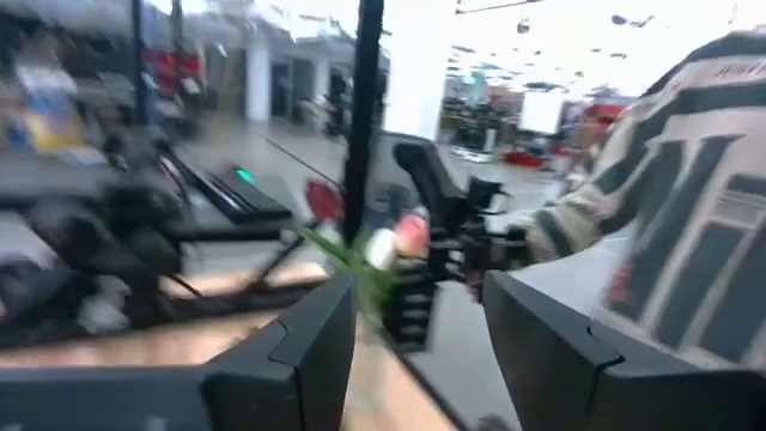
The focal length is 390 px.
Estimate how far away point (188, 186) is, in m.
1.212
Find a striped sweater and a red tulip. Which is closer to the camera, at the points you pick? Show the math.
Striped sweater: pixel (674, 181), depth ≈ 61.5 cm
Red tulip: pixel (323, 195), depth ≈ 40.4 cm
Depths: 40.4 < 61.5
Closer: red tulip
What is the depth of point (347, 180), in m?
0.727
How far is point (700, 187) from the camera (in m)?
0.573
